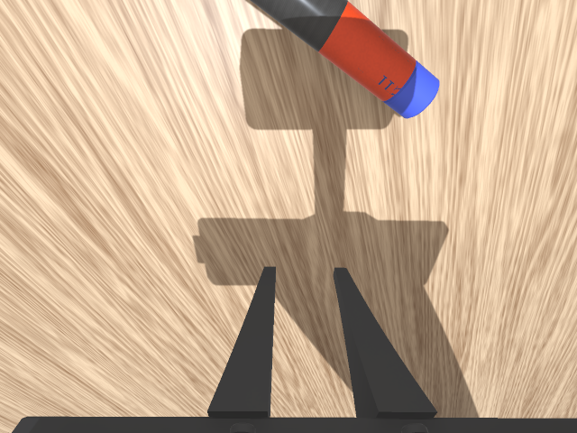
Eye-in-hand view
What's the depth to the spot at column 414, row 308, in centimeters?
17.8 cm.

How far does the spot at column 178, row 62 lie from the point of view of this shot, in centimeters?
10.0 cm.

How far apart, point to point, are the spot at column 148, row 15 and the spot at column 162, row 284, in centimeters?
13.6 cm.

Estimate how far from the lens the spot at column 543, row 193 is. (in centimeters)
13.4 cm.

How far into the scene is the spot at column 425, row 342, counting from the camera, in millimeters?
199 mm.

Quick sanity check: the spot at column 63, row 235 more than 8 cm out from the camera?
Yes.

